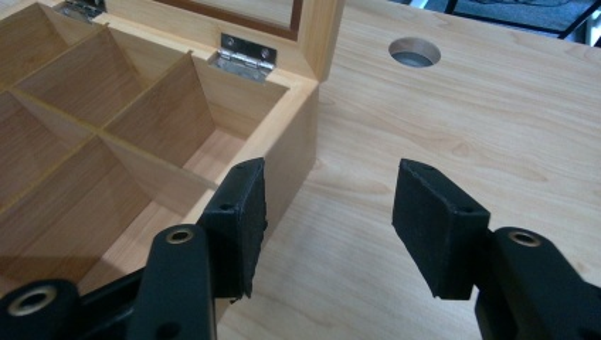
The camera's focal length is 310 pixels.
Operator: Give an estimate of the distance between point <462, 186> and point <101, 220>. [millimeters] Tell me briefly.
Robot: A straight line from point <462, 186> to point <101, 220> would be 227 millimeters long.
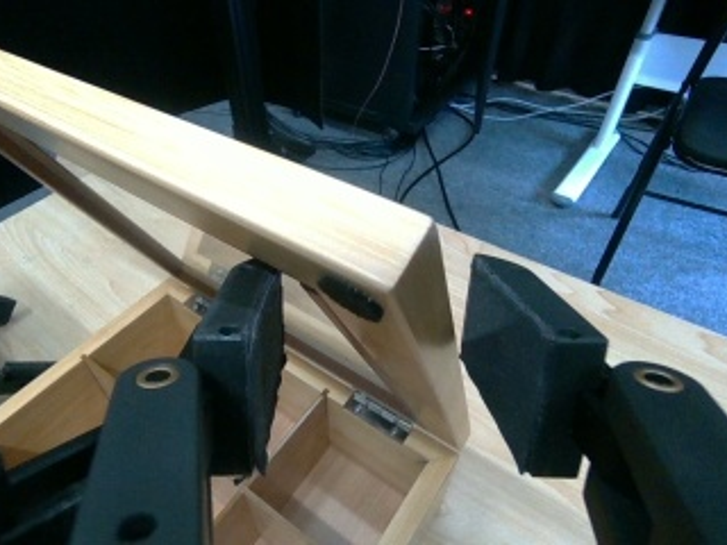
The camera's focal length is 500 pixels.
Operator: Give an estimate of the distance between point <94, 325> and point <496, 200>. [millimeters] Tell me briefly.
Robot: A straight line from point <94, 325> to point <496, 200> would be 1351 millimeters long.
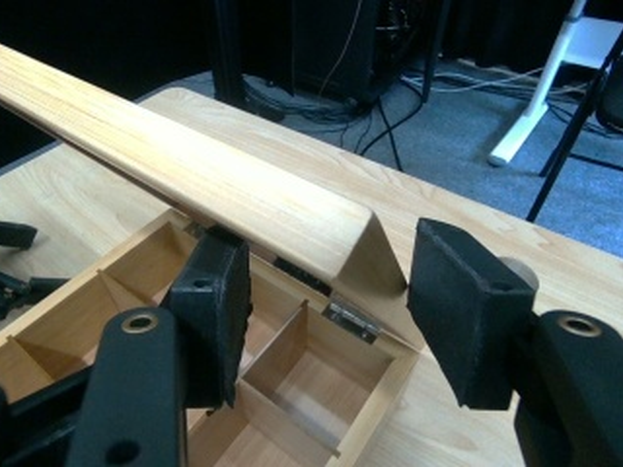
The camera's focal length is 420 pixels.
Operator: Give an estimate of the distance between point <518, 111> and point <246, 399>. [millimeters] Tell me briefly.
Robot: A straight line from point <518, 111> to point <246, 399> would be 1866 millimeters long.
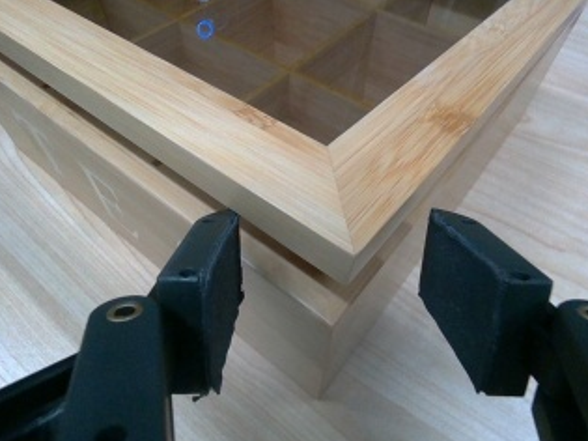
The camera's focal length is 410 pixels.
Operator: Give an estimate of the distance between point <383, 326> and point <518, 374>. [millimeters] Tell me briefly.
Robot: A straight line from point <383, 326> to point <518, 374> would be 107 millimeters long.
